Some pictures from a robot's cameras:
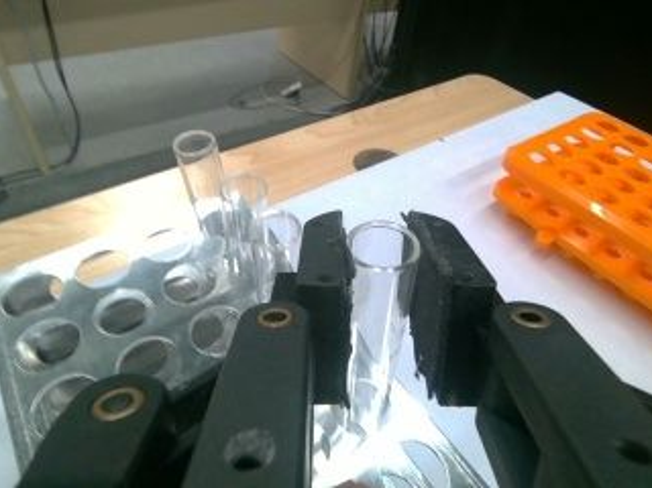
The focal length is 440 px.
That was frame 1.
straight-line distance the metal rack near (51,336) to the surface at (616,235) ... 27.8 centimetres
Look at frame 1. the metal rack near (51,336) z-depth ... 13.9 centimetres
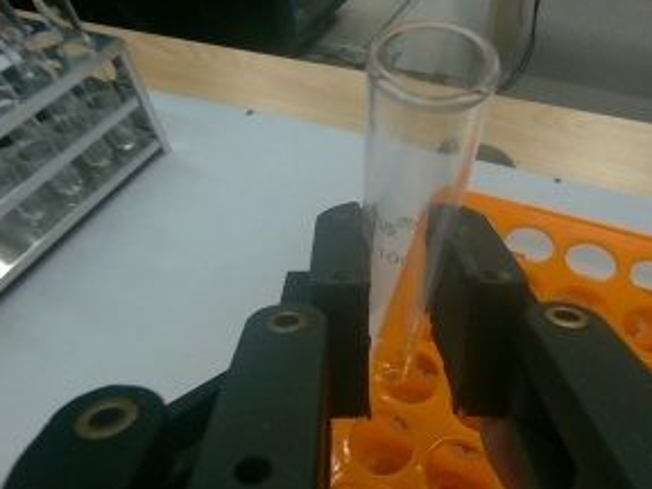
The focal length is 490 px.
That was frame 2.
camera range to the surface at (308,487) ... 4.7 centimetres
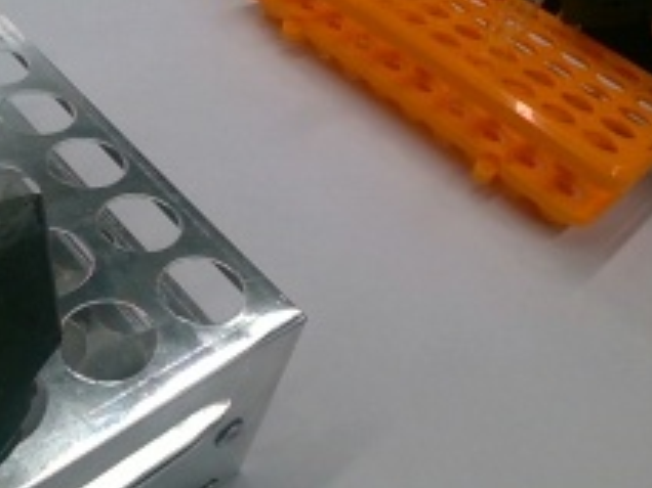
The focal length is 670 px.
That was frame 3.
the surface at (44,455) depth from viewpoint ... 11.1 centimetres
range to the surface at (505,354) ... 25.7 centimetres
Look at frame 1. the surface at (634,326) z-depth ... 25.7 centimetres
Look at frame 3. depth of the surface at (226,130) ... 30.7 centimetres
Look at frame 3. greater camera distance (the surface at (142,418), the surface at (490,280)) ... The surface at (490,280)
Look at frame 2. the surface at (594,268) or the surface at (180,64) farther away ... The surface at (180,64)
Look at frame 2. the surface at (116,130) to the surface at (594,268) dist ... 25.5 centimetres
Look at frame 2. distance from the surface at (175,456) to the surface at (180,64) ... 42.3 centimetres
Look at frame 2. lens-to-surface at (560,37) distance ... 170.2 centimetres
